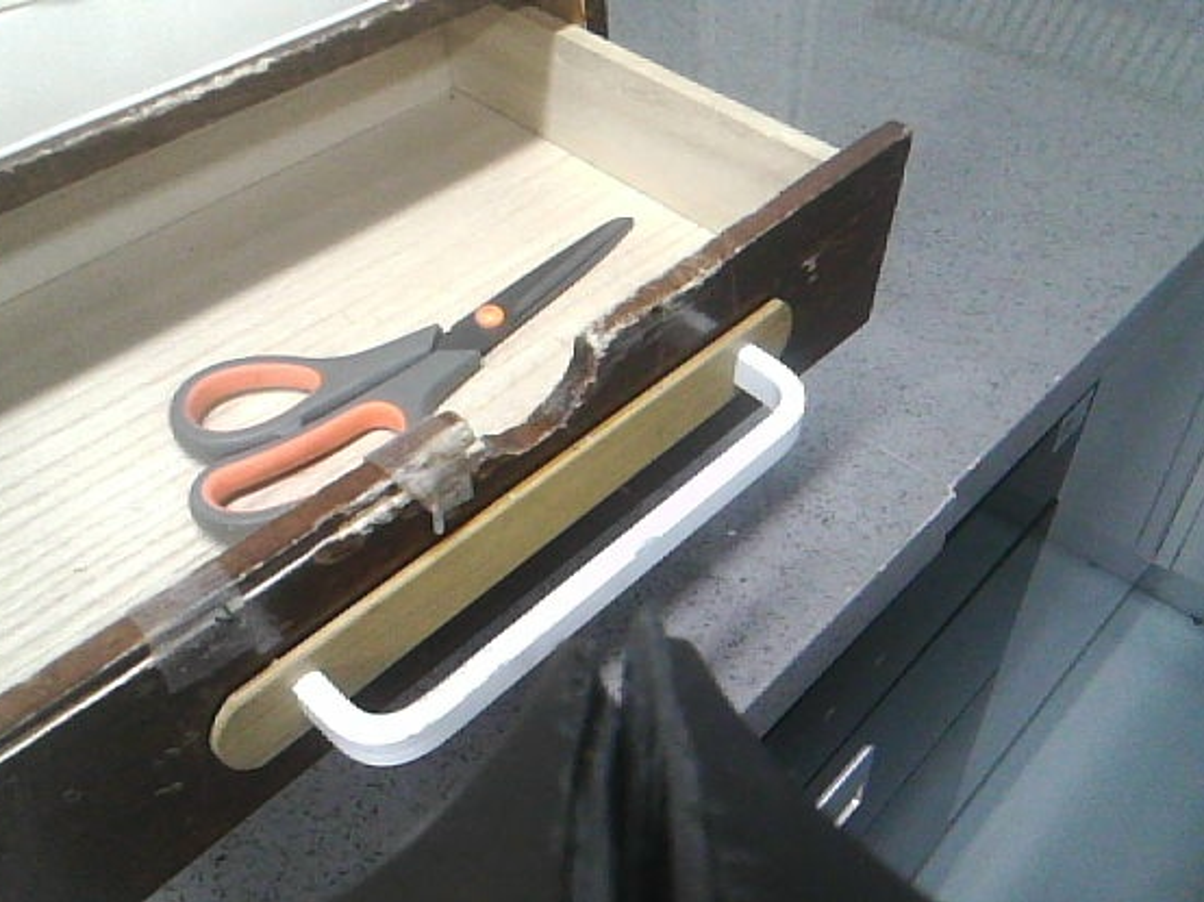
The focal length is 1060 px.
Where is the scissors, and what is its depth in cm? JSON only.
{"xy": [390, 385], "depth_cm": 34.0}
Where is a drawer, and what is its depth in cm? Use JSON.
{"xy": [331, 194], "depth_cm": 42.4}
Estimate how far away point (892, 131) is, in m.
0.33
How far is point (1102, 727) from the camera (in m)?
1.30
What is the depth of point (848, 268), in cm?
34.1
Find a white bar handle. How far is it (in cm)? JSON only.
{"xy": [398, 737], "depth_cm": 23.1}
